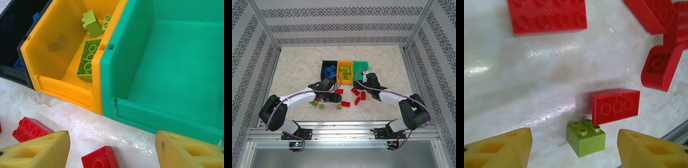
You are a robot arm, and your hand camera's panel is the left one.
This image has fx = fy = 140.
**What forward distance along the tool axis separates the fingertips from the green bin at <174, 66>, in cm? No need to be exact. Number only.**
10

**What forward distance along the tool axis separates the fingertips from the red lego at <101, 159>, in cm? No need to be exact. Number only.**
3

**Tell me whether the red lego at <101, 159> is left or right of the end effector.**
left

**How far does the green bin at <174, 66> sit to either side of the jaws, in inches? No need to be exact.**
3 to the right

